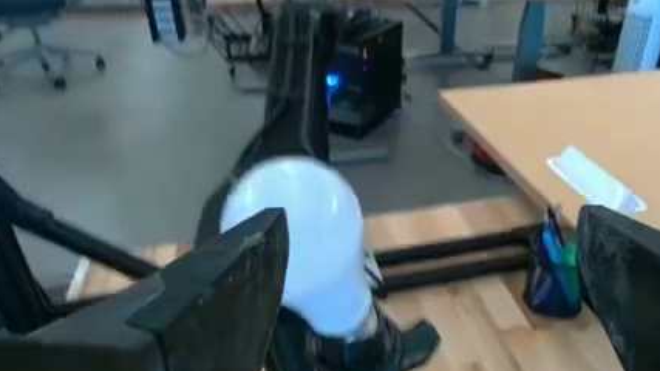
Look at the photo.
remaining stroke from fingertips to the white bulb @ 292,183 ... 9.0 cm
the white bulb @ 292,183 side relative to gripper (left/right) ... Left
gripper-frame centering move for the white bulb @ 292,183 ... Left: 4.9 cm, then down: 2.7 cm
